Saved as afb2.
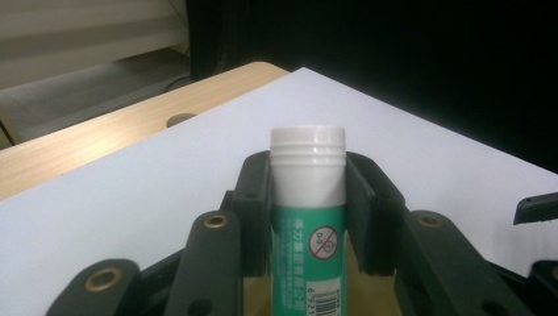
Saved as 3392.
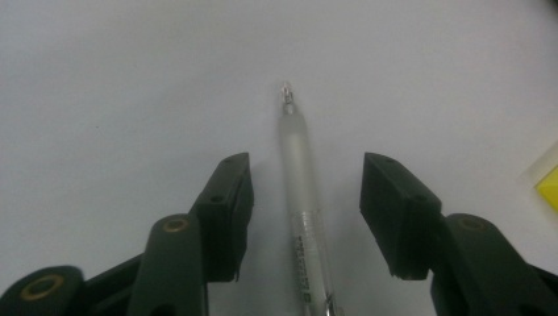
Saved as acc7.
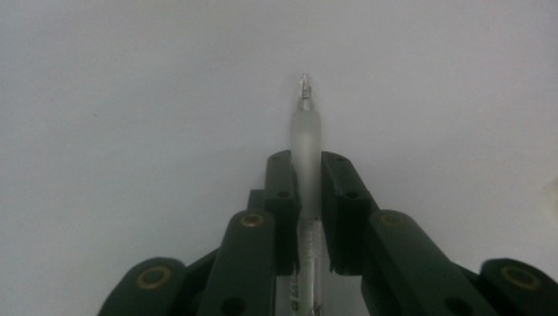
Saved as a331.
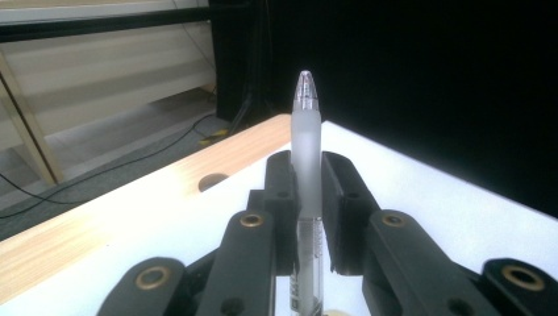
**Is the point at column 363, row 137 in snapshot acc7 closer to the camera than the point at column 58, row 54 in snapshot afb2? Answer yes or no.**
yes

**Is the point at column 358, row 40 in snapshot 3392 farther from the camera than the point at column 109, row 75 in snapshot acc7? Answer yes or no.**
yes

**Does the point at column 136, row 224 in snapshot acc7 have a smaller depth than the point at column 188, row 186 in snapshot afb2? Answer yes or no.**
yes

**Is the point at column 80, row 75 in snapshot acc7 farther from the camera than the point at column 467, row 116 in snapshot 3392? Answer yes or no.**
no

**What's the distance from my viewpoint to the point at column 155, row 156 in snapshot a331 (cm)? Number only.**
151.4

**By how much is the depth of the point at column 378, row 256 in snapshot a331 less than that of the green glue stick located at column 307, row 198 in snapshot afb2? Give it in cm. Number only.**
2.3

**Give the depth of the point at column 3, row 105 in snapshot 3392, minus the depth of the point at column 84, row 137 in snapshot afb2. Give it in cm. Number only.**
-22.2

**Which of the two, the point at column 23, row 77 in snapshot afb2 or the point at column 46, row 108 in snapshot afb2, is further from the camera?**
point at column 46, row 108 in snapshot afb2

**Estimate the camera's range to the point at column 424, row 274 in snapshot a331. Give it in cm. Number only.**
5.3

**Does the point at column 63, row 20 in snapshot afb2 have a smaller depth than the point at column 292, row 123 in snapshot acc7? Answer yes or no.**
no

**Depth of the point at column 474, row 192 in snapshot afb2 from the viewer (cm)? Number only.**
32.1

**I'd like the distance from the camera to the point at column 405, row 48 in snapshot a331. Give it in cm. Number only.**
80.7

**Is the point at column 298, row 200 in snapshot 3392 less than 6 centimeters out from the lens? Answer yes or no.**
no

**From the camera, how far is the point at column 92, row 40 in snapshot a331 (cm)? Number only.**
116.6

